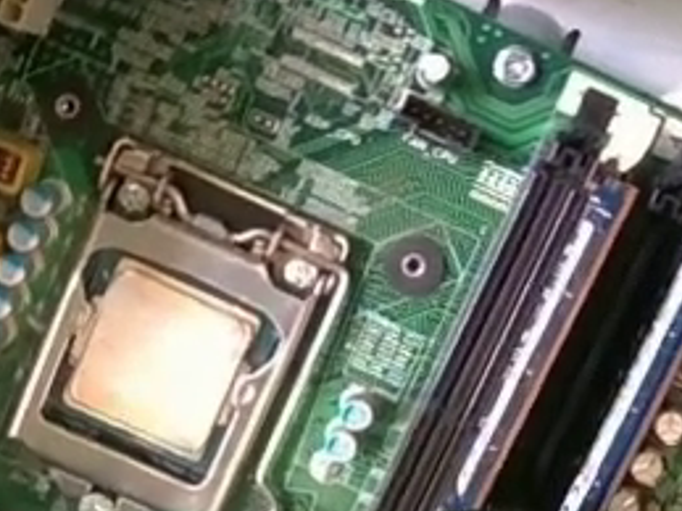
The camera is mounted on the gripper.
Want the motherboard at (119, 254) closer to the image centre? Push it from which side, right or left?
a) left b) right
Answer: a)
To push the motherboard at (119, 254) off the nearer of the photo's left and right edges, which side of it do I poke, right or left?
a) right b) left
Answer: a)
